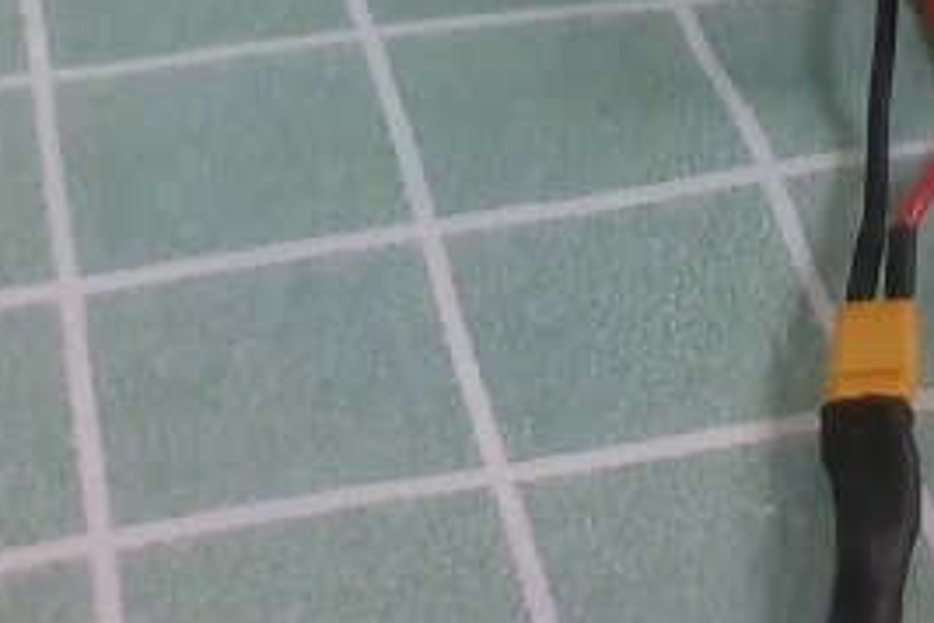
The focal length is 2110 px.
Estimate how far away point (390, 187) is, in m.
0.290
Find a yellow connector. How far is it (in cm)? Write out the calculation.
Position in the image: (879, 355)
Edges: (830, 350), (918, 350)
Apparent size = 918 - 830 = 88 px
Real size ≈ 1.0 cm
Distance from the camera = focal length * real size / apparent size = 2110 * 1.0 / 88 = 24.0 cm
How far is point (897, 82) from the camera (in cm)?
30.4
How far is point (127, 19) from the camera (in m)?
0.315
